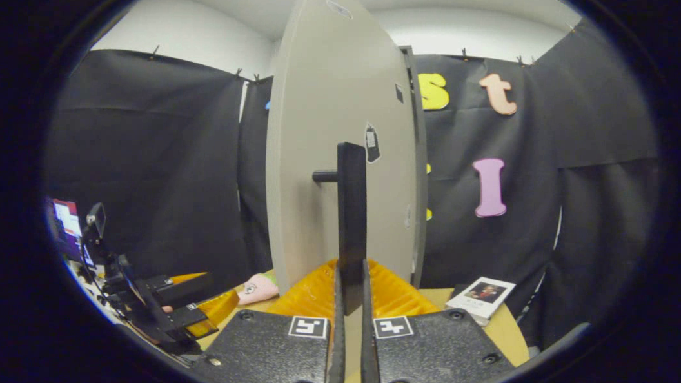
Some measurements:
<question>What distance separates the door at [329, 157] from point [432, 249], in cm? No need to be exact. Spell it out.</question>
<answer>Eighty-one centimetres.</answer>
<question>If I'm looking through this camera, how far away is point [432, 249], in cm? No need to be exact. Spell it out.</question>
<answer>Seventy-eight centimetres.</answer>
<question>Along the viewing direction, how far away is point [478, 93], in cm? No need to be exact. Spell it out.</question>
<answer>Sixty-eight centimetres.</answer>
<question>How far does the camera sit from the door at [329, 157], in cm? No need to be exact. Spell it out.</question>
<answer>Fifteen centimetres.</answer>
